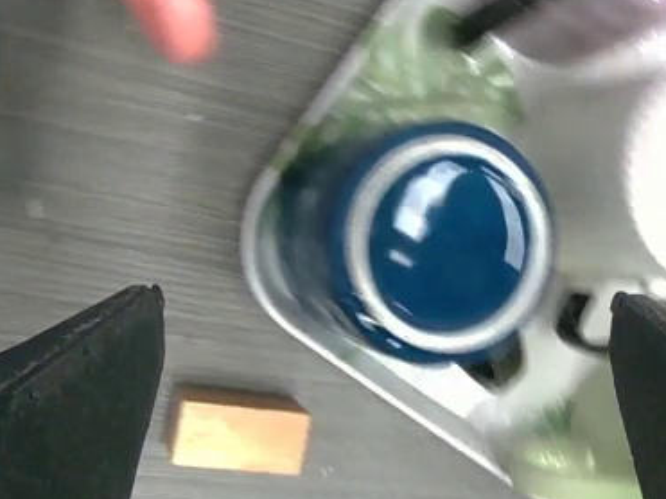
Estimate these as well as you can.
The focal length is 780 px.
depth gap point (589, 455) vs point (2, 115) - 4 cm
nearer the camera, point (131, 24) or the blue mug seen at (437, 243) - The blue mug seen at (437, 243)
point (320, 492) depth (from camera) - 34 cm
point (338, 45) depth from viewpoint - 33 cm
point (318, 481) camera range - 34 cm
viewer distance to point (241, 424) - 30 cm
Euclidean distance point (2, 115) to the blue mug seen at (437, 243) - 17 cm
